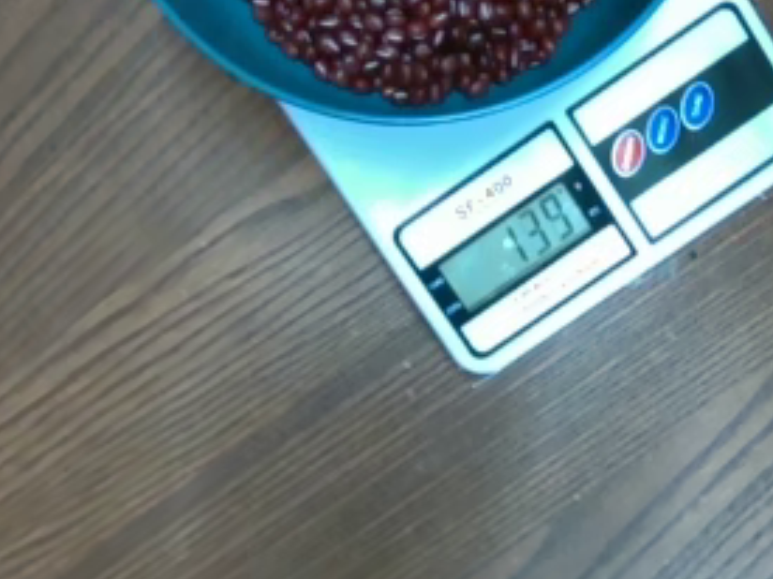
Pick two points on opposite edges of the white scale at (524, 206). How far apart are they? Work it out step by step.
Physical size ≈ 15.4 cm
Opposite edges: (377, 249), (749, 1)
Apparent size = sqrt((749 - 377)^2 + (249 - 1)^2) = 447 px
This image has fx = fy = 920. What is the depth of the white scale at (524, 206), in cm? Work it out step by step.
Distance = focal length * physical size / apparent size = 920 * 15.4 / 447 = 31.7 cm
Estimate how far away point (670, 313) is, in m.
0.338
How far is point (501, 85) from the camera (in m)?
0.289
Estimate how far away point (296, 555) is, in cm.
34.7
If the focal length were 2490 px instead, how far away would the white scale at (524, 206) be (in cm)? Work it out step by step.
Distance = focal length * physical size / apparent size = 2490 * 15.4 / 447 = 85.8 cm
